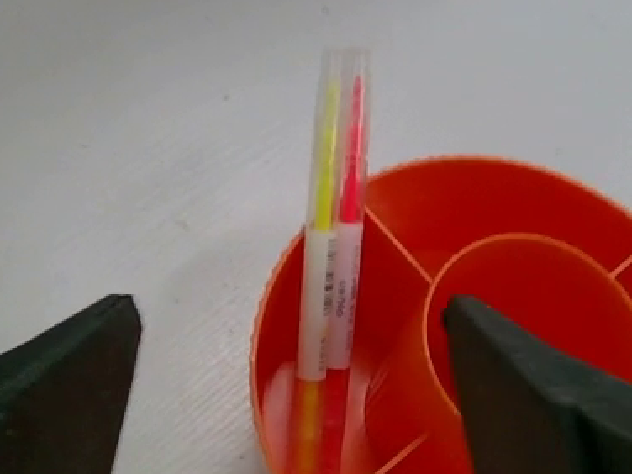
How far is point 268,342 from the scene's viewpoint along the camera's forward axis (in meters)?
0.201

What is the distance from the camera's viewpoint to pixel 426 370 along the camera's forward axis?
16.5cm

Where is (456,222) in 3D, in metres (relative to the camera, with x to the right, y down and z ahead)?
(0.049, -0.005, 0.231)

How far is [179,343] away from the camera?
28.3 centimetres

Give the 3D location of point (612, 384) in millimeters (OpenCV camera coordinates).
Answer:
(41, 20, 90)

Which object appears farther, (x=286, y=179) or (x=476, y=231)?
(x=286, y=179)

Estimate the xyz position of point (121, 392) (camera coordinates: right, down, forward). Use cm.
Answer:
(-4.1, 3.3, 13.8)

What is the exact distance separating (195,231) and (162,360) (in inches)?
2.49

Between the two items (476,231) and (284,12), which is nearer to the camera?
(476,231)

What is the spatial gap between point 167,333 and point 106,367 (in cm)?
15.8

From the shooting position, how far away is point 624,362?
18.0 cm

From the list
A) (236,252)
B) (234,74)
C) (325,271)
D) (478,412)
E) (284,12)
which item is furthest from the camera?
(284,12)

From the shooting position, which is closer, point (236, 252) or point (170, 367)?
point (170, 367)

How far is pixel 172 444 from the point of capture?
10.38 inches

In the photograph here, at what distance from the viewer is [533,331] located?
197 mm

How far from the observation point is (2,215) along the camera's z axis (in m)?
0.304

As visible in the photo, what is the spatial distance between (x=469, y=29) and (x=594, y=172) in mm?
112

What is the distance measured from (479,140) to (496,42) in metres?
0.073

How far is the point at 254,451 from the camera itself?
10.44 inches

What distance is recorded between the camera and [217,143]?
33.3 cm

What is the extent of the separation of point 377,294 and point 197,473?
0.344 ft

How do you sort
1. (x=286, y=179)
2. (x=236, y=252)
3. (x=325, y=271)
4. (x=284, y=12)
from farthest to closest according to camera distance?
(x=284, y=12) > (x=286, y=179) > (x=236, y=252) > (x=325, y=271)

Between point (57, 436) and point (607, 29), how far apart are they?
0.396 metres
